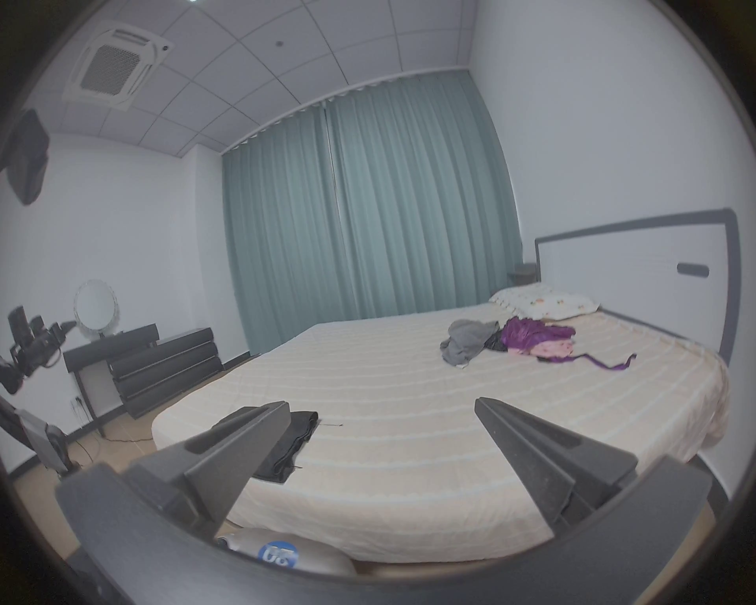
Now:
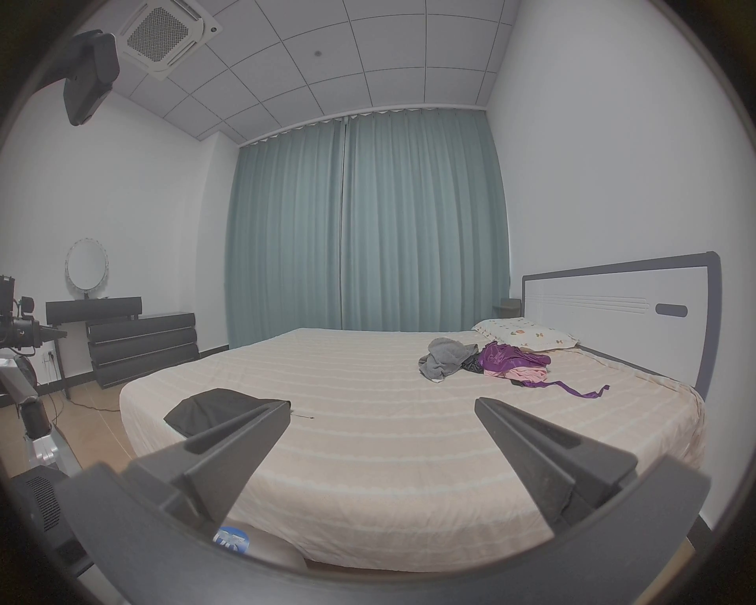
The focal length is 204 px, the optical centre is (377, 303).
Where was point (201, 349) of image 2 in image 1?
[224, 360]
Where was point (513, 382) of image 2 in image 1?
[539, 359]
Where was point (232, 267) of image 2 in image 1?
[239, 275]
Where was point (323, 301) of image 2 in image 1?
[334, 294]
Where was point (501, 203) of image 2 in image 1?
[501, 164]
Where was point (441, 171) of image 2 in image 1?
[434, 140]
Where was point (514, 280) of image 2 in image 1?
[526, 244]
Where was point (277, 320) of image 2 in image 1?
[292, 319]
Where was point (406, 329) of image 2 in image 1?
[422, 309]
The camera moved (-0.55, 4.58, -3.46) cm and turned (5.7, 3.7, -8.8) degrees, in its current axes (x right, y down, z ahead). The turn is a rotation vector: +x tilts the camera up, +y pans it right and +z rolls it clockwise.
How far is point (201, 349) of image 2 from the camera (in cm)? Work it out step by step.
Same point in image 1: (224, 360)
Lens distortion: too large to triangulate
Estimated depth ≈ 189.8 cm
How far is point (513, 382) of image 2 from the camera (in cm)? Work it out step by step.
Same point in image 1: (539, 359)
Lens distortion: too large to triangulate
Estimated depth ≈ 61.4 cm
